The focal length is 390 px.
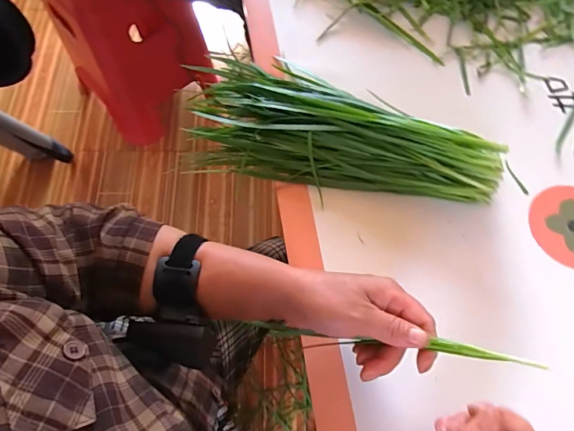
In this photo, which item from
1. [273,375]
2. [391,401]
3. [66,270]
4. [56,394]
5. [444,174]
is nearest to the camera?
[56,394]

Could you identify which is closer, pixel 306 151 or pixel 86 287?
pixel 86 287

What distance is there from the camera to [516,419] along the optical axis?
0.292 m

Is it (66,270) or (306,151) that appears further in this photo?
(306,151)

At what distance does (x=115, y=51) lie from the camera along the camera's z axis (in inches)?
40.00

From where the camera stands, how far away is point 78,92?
1.272 m

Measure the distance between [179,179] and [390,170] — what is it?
94.0 cm

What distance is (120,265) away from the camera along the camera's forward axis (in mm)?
318

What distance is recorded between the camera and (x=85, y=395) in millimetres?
233

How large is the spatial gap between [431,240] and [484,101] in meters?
0.196

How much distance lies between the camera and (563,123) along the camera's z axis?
465 millimetres

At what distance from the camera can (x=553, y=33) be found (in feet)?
1.690

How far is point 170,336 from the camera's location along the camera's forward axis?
32.6 centimetres

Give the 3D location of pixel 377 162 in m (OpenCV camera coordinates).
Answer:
(0.093, -0.055, 0.406)

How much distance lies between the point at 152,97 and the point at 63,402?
1.122 metres

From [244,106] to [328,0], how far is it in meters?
0.209

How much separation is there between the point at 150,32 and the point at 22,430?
97.7 centimetres

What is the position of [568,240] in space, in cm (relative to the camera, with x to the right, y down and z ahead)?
(29.3, 2.6, 41.2)

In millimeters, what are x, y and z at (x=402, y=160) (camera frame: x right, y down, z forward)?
(117, -56, 400)

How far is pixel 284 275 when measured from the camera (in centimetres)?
31.0

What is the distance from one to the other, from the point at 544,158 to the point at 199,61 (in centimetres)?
89.8

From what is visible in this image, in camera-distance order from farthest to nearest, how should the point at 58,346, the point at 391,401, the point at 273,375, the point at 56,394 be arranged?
1. the point at 273,375
2. the point at 391,401
3. the point at 58,346
4. the point at 56,394

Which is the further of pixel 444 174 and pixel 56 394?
pixel 444 174
